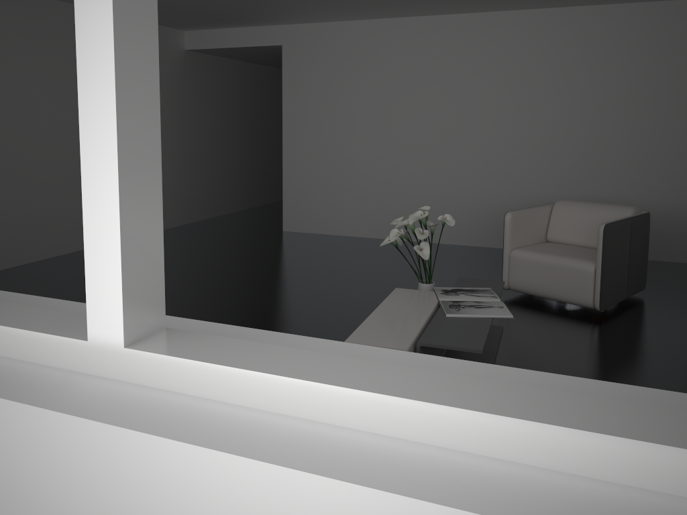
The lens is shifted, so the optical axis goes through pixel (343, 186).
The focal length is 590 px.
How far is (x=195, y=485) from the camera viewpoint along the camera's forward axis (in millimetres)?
1378

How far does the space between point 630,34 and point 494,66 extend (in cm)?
131

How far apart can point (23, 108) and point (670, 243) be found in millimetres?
6271

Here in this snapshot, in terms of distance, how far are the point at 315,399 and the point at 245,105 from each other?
8.43m

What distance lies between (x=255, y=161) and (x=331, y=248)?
3.52 metres

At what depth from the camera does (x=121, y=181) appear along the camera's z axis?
0.98 metres

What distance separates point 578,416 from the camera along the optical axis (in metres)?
0.78

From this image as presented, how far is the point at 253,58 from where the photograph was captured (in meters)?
8.56

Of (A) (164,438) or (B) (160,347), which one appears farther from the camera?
(A) (164,438)

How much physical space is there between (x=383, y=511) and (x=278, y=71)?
30.2ft

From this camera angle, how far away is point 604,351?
347 cm

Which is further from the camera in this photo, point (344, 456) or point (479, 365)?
point (479, 365)

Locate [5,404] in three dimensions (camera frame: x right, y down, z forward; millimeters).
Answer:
(-910, 588, 1591)

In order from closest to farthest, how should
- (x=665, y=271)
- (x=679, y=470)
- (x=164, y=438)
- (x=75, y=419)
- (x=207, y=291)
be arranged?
(x=679, y=470) < (x=164, y=438) < (x=75, y=419) < (x=207, y=291) < (x=665, y=271)

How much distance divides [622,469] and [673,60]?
5.83 meters

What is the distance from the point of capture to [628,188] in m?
5.85

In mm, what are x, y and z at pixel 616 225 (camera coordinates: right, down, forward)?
(1896, 271, 4097)

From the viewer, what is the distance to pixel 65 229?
19.5 ft

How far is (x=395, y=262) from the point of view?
18.6 feet

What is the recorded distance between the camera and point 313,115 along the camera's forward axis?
7.03m

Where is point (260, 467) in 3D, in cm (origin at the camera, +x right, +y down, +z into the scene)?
(-18, 62, 131)

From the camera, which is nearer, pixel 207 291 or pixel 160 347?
pixel 160 347

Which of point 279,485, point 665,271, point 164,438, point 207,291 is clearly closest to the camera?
point 279,485
